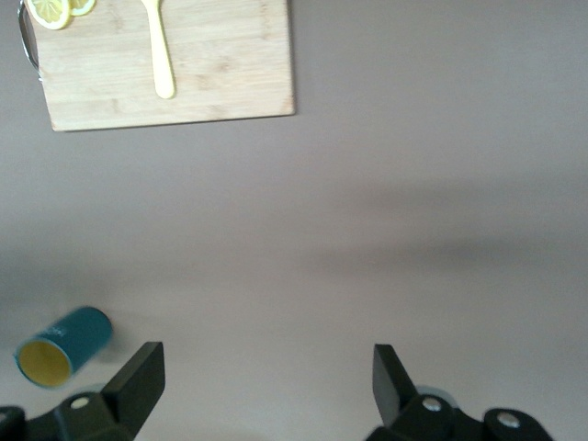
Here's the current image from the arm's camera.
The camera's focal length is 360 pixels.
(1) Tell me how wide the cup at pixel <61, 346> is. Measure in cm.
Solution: roughly 7.4 cm
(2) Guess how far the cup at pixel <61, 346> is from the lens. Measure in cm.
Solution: roughly 47.5 cm
